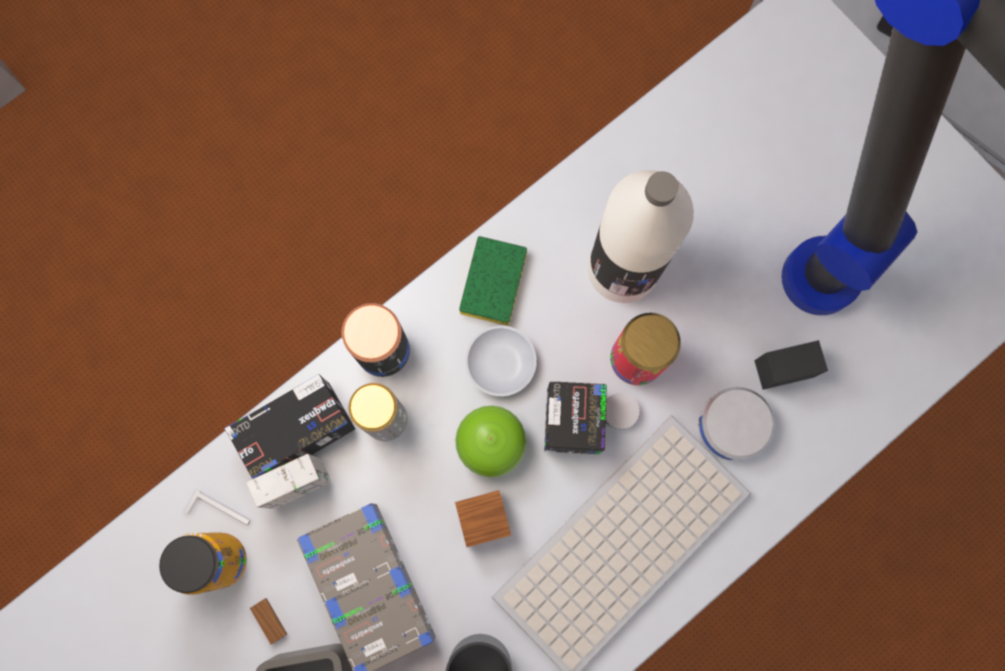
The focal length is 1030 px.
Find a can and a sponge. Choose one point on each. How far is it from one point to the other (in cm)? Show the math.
Can: pixel (736, 423), depth ≈ 120.7 cm
Sponge: pixel (493, 280), depth ≈ 124.8 cm
Difference in the image plane ≈ 33.1 cm
Depth difference = 124.8 - 120.7 = 4.1 cm
Distance = √(difference in the image plane² + depth difference²) = √(33.1² + 4.1²) = 33.4 cm
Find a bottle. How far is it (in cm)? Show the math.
Pixel: (639, 235)
Edge pixels: (604, 214), (671, 257)
Apparent size = √((671 - 604)² + (257 - 214)²) = 80 px
Real size ≈ 8.2 cm
Distance = focal length · real size / apparent size = 1030 · 8.2 / 80 = 105.6 cm
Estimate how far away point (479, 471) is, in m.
1.18
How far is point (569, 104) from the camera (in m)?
2.27
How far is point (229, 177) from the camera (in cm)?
223.5
